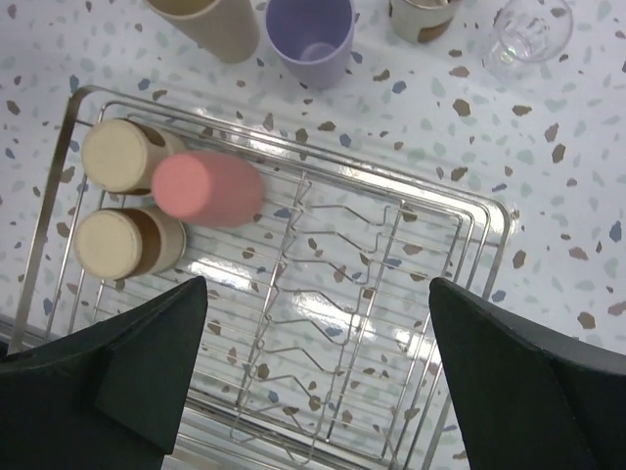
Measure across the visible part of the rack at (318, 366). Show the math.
Physical size: about 33.9 cm
Opposite edges: (208, 415), (297, 142)
Size in the image = sqrt((297 - 208)^2 + (415 - 142)^2) = 287 px
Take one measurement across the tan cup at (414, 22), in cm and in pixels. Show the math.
Physical size: about 6.1 cm
Opposite edges: (391, 22), (450, 22)
Size in the image = 450 - 391 = 59 px
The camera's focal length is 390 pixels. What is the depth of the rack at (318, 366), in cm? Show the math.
Distance from the camera = focal length * physical size / size in the image = 390 * 33.9 / 287 = 46.1 cm
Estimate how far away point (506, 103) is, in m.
0.408
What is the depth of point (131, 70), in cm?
44.7
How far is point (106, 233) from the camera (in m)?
0.342
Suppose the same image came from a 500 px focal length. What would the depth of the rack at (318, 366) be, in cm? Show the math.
Distance from the camera = focal length * physical size / size in the image = 500 * 33.9 / 287 = 59.1 cm
